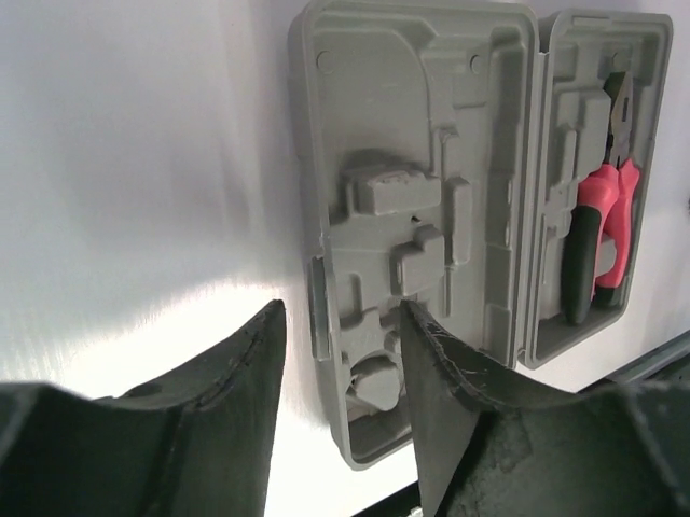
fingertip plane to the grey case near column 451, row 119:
91 mm
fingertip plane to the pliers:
103 mm
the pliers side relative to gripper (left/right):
right
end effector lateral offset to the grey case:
right by 50 mm
